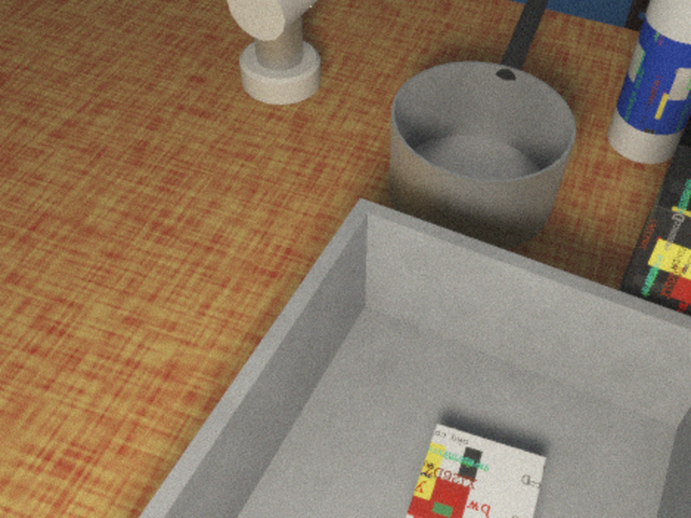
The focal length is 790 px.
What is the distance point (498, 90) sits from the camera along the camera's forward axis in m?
0.781

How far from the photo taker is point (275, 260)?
2.376 feet

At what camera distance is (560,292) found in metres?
0.560

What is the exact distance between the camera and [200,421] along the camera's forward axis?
621mm

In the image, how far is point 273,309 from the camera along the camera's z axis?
27.12 inches

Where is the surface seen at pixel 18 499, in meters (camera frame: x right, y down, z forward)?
(-0.227, 0.168, 0.584)

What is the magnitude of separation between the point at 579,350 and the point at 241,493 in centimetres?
27.0

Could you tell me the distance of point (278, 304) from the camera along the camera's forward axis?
69.2 centimetres

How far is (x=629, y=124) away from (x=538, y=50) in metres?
0.198

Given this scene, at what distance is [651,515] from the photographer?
56.0cm

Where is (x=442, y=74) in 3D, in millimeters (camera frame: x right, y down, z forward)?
(95, -181, 766)

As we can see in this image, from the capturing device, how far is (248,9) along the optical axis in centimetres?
79.1

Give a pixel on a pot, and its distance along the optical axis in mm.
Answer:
[483, 140], 825 mm
